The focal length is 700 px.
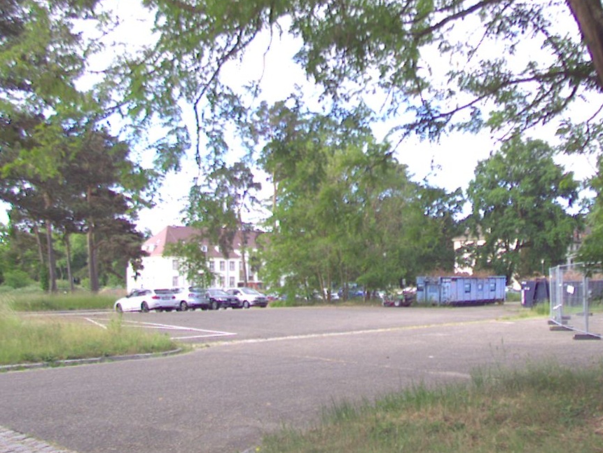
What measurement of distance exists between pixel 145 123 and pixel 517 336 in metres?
17.7

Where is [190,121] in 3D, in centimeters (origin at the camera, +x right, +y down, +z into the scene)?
(-75, -69, 494)

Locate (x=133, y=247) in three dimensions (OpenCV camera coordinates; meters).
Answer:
(-13.53, 1.71, 58.15)

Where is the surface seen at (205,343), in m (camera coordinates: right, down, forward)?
(-2.69, 3.23, 19.91)

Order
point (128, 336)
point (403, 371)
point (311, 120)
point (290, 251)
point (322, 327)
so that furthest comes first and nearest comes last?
point (290, 251)
point (322, 327)
point (128, 336)
point (403, 371)
point (311, 120)

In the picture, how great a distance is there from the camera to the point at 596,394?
24.6 feet

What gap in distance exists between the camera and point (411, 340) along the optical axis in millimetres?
19723

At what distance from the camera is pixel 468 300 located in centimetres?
4073

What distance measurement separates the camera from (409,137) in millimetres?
6934

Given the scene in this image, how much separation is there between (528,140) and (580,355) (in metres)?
6.48

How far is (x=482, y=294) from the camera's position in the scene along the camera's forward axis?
41.9m

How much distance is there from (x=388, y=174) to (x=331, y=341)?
1330 cm

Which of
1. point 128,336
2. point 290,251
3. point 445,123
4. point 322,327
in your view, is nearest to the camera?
point 445,123

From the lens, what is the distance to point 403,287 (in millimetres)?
41147

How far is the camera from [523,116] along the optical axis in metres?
9.18

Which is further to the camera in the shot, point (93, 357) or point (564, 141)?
point (93, 357)

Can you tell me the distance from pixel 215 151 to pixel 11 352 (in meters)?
9.63

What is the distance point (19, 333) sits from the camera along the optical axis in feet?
53.2

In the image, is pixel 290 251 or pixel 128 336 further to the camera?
pixel 290 251

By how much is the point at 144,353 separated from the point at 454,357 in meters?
6.96

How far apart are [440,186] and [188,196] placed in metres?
2.60

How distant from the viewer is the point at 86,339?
16.1 meters

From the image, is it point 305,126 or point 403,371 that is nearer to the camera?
point 305,126
